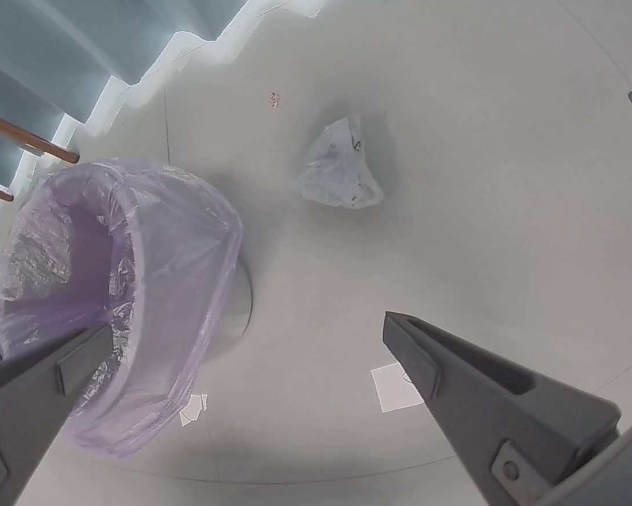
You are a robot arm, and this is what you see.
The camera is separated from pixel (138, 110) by 52.1 centimetres.
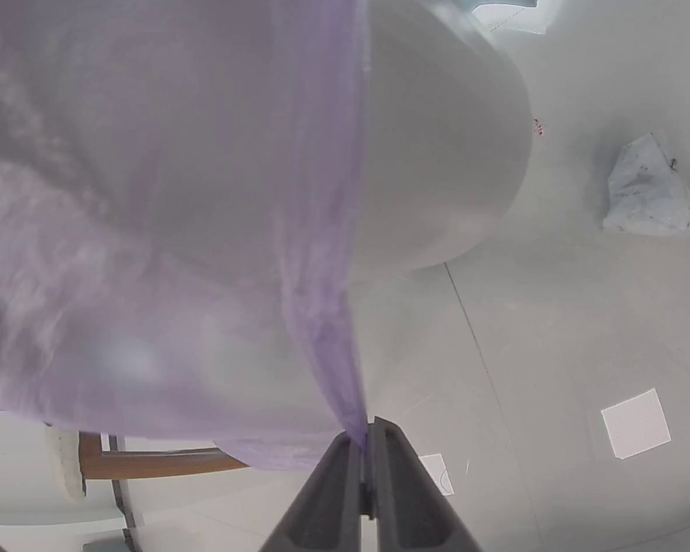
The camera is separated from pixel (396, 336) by 47.1 centimetres.
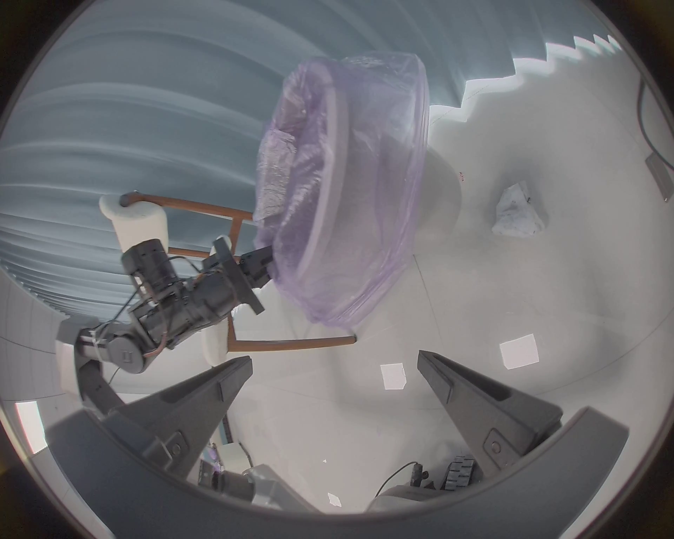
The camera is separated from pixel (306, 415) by 73.5 centimetres.
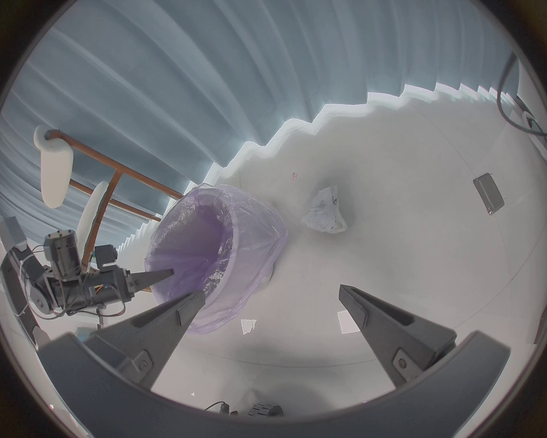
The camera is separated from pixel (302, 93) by 39.1 centimetres.
